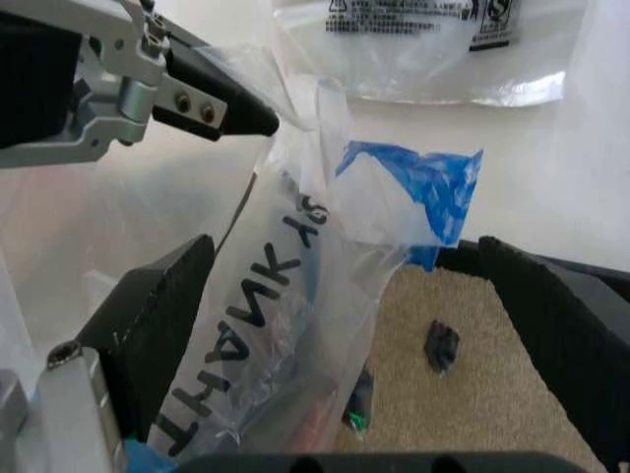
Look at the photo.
The z-distance from the camera to the spot at 56,116 is 3.4 inches.
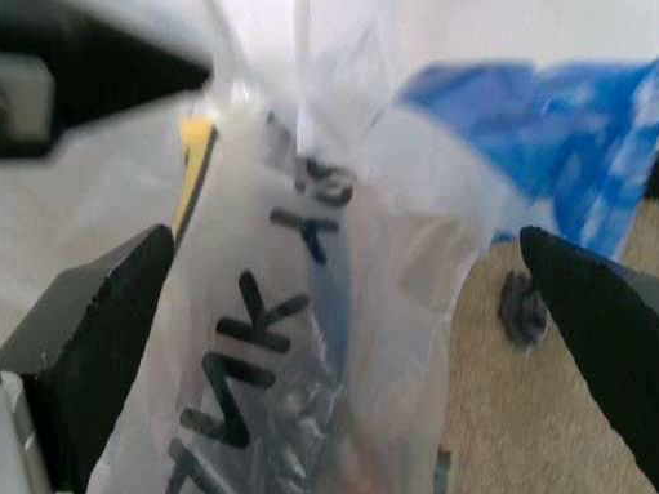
The z-distance from the camera to the spot at 503,443 is 14.3 inches.
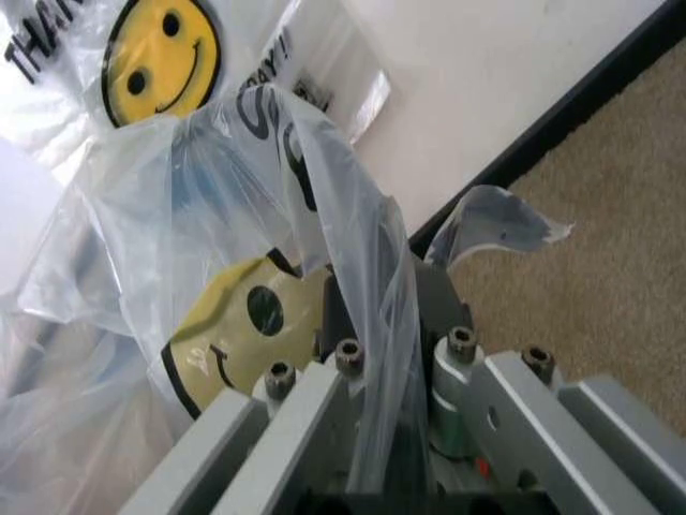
The z-distance from the camera to the spot at 343,79 is 14.6 inches.
